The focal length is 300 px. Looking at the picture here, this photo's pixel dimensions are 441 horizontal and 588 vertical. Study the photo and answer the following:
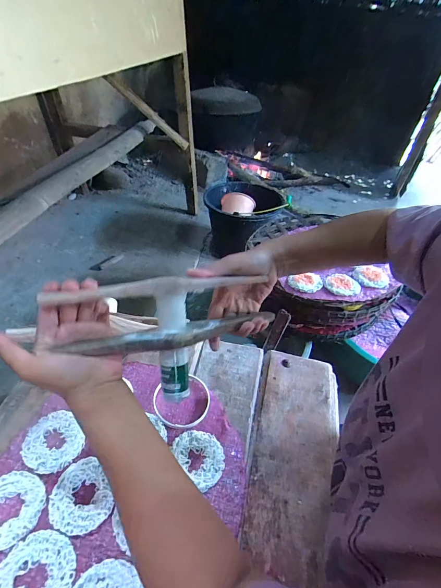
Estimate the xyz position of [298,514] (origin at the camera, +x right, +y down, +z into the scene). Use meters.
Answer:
(0.102, 0.287, 0.389)

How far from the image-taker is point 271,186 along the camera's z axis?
1.93 metres

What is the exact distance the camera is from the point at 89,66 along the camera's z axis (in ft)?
2.21

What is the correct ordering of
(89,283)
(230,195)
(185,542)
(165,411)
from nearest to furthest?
(185,542), (89,283), (165,411), (230,195)

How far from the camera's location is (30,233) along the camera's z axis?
1.35 metres

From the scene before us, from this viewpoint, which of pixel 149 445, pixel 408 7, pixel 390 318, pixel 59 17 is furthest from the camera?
pixel 408 7

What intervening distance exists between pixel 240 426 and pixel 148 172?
1.84 meters

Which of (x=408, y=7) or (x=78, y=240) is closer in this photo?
(x=78, y=240)

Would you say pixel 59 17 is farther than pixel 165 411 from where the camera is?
Yes

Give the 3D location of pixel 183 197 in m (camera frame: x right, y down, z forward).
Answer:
(-0.222, -0.576, 1.780)

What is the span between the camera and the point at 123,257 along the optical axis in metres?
1.23

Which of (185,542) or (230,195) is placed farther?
(230,195)

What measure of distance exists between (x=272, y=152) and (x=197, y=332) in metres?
2.13

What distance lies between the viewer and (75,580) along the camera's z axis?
32.4cm

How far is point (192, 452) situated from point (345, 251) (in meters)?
0.36

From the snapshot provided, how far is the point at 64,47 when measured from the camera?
59.7 cm

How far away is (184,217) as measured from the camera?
5.185ft

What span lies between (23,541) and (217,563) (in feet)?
0.83

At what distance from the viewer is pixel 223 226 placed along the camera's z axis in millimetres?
1173

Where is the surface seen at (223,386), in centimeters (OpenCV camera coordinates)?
(0.5, 16.0, 51.6)

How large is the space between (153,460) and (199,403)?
211 millimetres

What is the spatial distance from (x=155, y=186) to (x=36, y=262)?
0.86m

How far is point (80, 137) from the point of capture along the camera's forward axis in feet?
4.77
